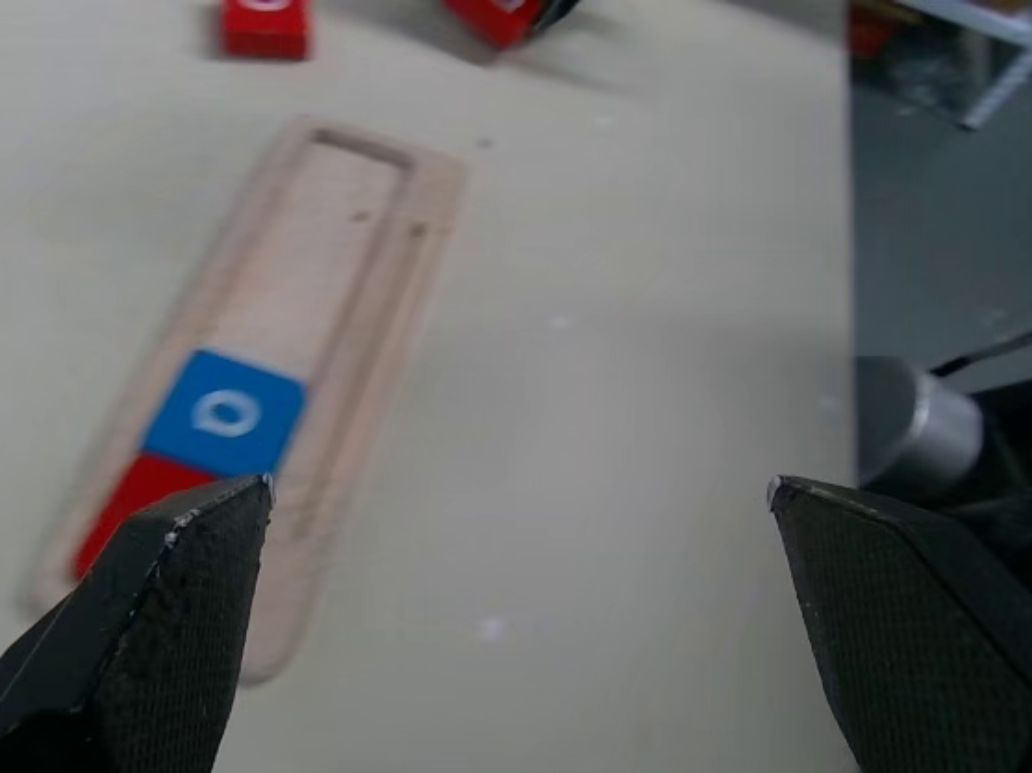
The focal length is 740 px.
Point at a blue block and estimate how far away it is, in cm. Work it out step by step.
Position in the image: (226, 418)
Endpoints: (167, 398), (289, 438)
Size in the image = √((289 - 167)² + (438 - 398)²) = 128 px
Actual size ≈ 3.1 cm
Depth = focal length × actual size / size in the image = 740 × 3.1 / 128 = 17.9 cm
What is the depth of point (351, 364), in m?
0.193
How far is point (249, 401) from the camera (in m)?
0.178
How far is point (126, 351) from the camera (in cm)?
18.7
